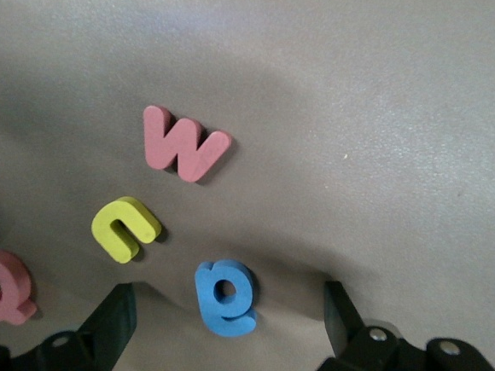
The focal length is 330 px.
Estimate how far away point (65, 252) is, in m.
0.15
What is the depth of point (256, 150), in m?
0.14
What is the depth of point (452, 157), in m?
0.13
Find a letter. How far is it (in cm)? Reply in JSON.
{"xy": [230, 315], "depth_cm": 14.3}
